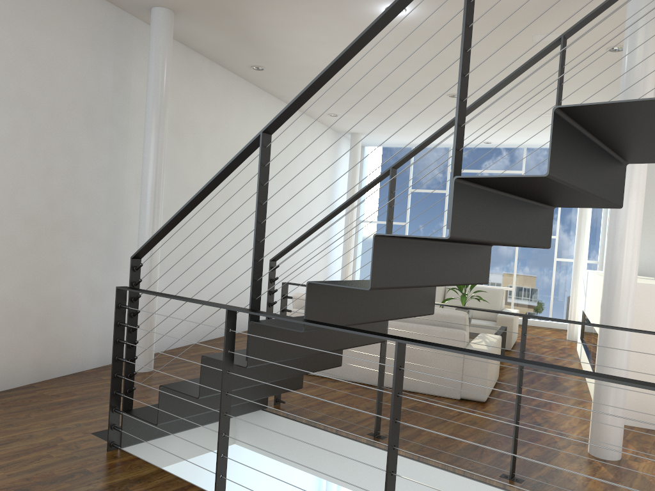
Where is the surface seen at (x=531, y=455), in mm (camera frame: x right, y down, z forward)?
(985, 941, 2732)

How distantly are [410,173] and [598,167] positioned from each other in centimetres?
660

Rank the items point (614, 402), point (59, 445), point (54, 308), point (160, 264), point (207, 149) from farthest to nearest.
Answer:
point (207, 149) > point (160, 264) > point (54, 308) > point (614, 402) > point (59, 445)

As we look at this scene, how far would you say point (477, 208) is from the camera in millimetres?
1667

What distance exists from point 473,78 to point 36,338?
150 inches

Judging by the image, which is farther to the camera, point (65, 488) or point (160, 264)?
point (160, 264)

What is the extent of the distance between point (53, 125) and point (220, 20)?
1.32m

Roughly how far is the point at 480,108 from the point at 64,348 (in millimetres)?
4404

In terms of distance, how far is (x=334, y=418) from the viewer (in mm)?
3016

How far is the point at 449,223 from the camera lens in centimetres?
154

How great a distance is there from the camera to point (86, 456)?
2360mm

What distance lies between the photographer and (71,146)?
11.4 ft

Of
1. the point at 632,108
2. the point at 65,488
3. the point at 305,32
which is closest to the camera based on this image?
the point at 632,108

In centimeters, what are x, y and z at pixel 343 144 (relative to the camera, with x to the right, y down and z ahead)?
(23, -160, 783)

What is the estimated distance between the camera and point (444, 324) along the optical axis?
375cm

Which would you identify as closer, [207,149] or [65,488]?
[65,488]

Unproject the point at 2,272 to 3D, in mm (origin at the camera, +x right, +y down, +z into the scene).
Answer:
(-1781, 68, 3112)

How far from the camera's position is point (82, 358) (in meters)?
3.70

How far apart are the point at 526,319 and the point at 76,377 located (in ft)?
8.90

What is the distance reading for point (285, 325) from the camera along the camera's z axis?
1.94m

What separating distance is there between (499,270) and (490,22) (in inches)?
189

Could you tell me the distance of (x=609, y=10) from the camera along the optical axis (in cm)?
328

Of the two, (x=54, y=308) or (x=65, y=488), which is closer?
(x=65, y=488)
